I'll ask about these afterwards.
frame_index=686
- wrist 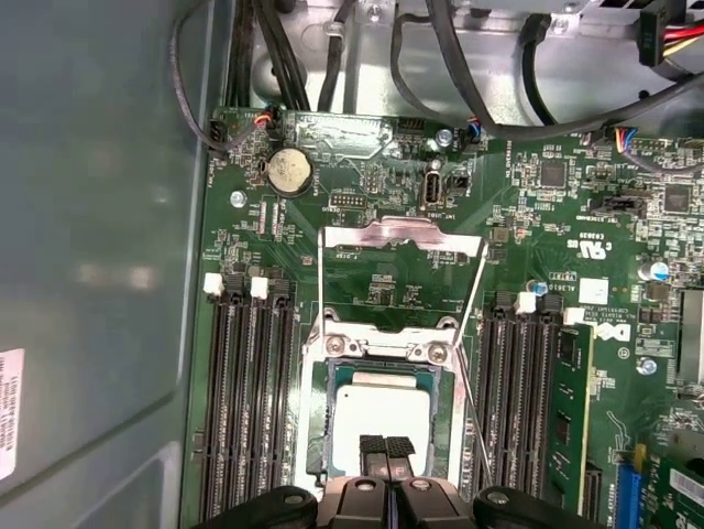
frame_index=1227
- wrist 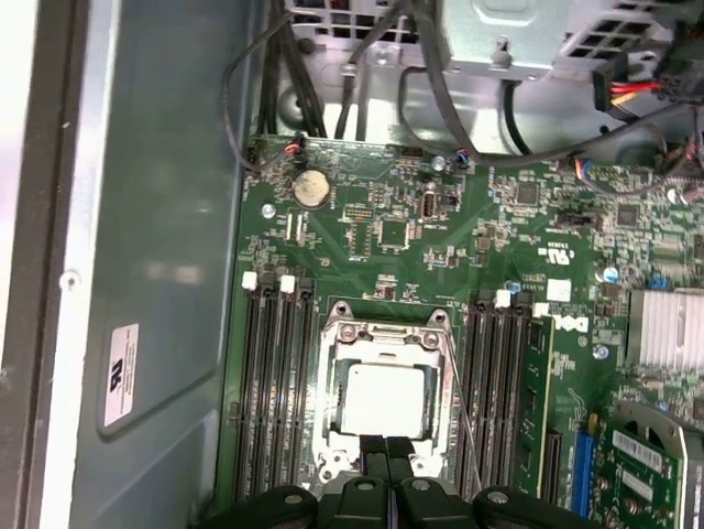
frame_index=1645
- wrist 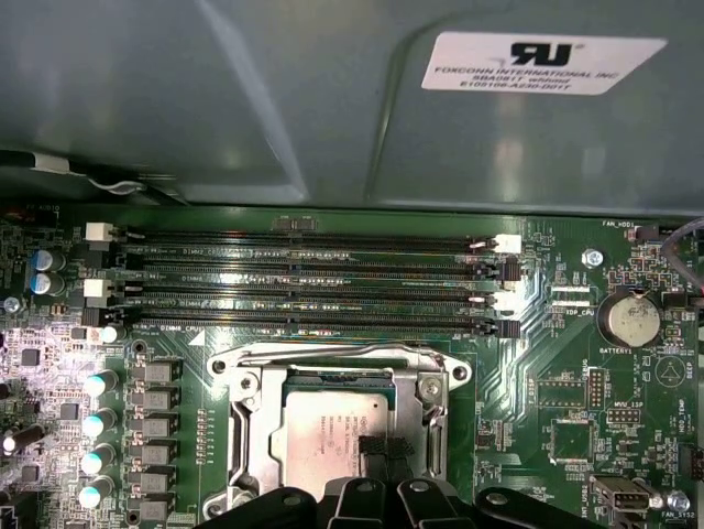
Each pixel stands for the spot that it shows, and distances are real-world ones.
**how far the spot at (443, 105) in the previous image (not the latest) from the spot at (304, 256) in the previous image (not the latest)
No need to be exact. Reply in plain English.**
About 11 centimetres.

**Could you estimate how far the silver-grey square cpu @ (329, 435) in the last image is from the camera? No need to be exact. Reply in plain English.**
16 centimetres from the camera.

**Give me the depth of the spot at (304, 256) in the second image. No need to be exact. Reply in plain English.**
25 centimetres.

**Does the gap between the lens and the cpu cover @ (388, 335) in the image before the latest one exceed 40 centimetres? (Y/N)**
N.

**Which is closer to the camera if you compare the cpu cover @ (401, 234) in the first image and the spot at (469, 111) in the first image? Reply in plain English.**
The cpu cover @ (401, 234) in the first image is the nearer one.

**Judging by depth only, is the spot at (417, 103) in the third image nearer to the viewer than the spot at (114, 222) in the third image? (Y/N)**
Y.

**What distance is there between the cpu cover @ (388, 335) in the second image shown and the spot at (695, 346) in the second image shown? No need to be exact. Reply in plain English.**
Approximately 17 centimetres.

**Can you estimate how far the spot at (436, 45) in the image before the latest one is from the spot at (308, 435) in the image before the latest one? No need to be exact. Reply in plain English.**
My estimate is 21 centimetres.

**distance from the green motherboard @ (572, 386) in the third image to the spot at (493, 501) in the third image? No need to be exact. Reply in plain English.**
roughly 9 centimetres

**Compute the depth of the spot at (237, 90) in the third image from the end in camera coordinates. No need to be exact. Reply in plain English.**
The depth is 22 centimetres.

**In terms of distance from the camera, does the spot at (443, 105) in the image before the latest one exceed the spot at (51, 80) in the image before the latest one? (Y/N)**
Y.

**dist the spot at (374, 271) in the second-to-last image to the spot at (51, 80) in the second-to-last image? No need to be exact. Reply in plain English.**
Looks like 18 centimetres.

